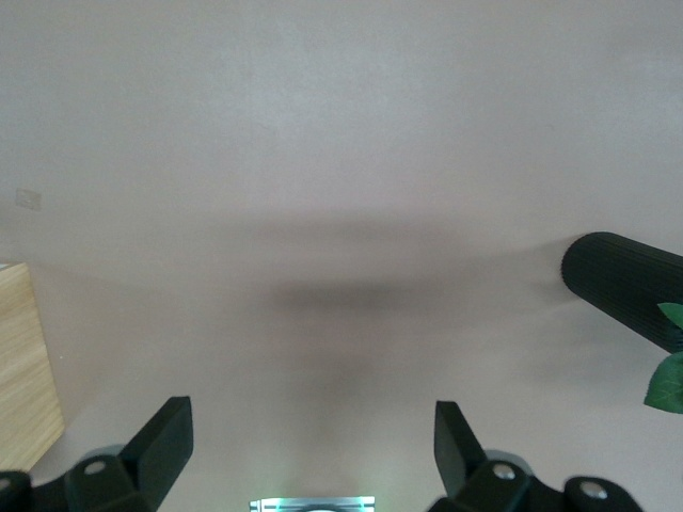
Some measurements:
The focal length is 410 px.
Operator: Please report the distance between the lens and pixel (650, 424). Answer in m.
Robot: 0.635 metres.
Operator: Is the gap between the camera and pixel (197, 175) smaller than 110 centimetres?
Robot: Yes.
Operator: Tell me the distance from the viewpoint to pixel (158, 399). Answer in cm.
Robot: 58.7 centimetres.
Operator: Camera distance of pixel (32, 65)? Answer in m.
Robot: 0.466 metres.
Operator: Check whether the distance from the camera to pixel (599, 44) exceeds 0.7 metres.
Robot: No.
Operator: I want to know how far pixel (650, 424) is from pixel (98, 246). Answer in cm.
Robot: 84.2 centimetres.
